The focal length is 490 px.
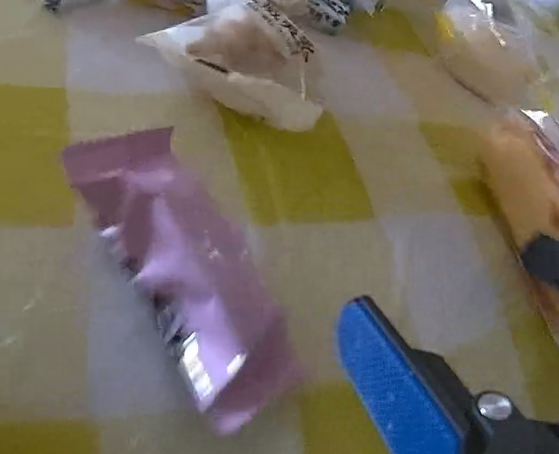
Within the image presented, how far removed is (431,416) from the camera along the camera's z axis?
8.2 centimetres

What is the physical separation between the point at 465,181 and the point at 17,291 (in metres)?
0.207

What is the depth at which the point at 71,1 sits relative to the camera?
0.173 metres

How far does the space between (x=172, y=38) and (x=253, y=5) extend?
1.42 inches

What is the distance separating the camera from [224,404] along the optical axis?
113mm

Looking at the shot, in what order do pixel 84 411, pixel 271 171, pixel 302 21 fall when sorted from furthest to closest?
1. pixel 302 21
2. pixel 271 171
3. pixel 84 411

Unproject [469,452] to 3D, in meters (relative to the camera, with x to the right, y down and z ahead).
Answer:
(0.035, 0.038, 0.073)

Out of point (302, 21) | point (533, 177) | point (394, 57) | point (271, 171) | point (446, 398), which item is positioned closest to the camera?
point (446, 398)

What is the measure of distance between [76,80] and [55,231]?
0.207ft

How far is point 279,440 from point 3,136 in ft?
0.406

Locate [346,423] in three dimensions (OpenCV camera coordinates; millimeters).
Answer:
(23, 59, 141)

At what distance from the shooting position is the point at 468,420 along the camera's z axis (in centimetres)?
7.8

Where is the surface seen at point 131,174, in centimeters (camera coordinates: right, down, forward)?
(-3.9, -1.4, 12.6)

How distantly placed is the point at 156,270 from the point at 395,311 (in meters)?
0.090

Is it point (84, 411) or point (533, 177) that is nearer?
point (84, 411)

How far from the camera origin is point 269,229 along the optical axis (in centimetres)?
16.4

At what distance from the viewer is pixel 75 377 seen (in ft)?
0.365

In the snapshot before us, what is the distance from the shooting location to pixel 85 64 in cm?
16.4

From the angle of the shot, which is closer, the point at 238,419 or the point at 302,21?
the point at 238,419

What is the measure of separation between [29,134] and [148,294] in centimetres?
6.5

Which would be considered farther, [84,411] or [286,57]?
[286,57]

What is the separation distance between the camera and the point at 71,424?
0.105 meters

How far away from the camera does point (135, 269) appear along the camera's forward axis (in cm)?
12.8
